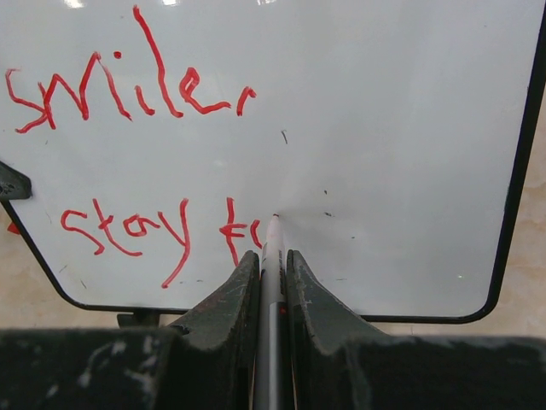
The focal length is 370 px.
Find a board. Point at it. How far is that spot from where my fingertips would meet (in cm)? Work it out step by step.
Where the fingertips would meet: at (276, 258), depth ≈ 14.9 cm
Board: at (188, 117), depth ≈ 18.3 cm
Ahead = object depth - fingertip depth = 18.3 - 14.9 = 3.4 cm
Right of the fingertips ≈ -4.4 cm
Down from the fingertips ≈ -6.5 cm
Total distance = √(ahead² + right² + down²) = √(3.4² + (-4.4)² + (-6.5)²) = 8.6 cm
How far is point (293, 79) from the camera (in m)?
0.165
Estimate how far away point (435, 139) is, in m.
0.169
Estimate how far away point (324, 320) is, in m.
0.079
